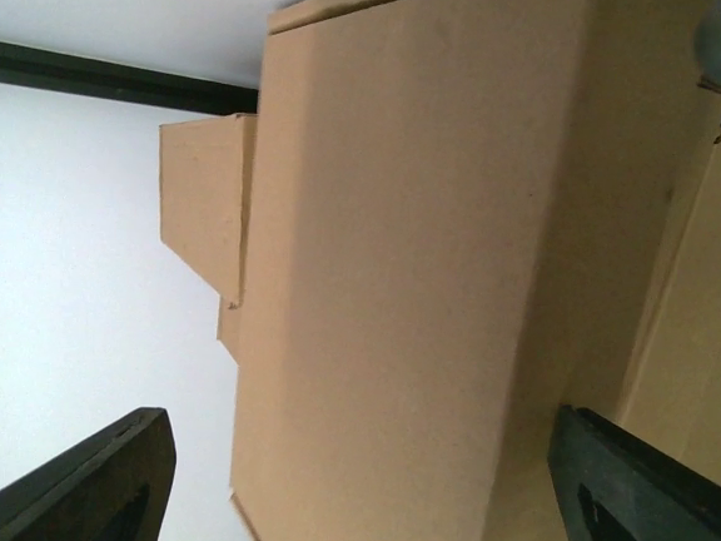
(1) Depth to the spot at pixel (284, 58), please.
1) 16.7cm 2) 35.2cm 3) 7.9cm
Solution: 1)
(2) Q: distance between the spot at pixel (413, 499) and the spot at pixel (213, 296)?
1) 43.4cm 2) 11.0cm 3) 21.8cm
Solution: 1)
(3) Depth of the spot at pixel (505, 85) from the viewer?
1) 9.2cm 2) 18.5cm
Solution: 1)
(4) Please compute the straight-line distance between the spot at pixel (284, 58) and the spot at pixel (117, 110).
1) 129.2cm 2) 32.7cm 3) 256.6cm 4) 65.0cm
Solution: 2)
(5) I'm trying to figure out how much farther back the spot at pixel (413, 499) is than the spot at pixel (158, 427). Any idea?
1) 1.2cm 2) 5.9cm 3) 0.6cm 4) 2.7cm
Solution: 4)
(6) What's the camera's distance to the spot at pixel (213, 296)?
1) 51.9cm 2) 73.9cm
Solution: 1)
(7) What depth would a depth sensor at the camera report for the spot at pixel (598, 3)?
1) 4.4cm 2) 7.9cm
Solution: 2)
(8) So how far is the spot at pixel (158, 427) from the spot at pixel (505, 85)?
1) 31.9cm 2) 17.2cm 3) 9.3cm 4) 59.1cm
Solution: 3)
